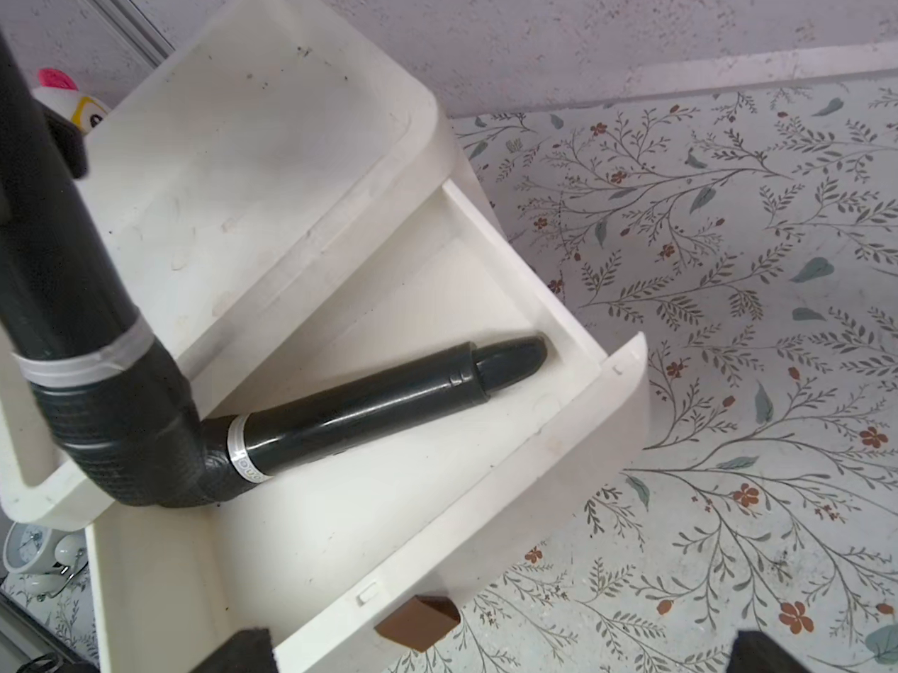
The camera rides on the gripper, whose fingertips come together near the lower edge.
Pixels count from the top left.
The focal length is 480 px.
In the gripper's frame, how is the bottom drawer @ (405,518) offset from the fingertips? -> Left: 2.0in / down: 3.1in / forward: 5.1in.
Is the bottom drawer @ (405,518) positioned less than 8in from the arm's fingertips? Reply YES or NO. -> YES.
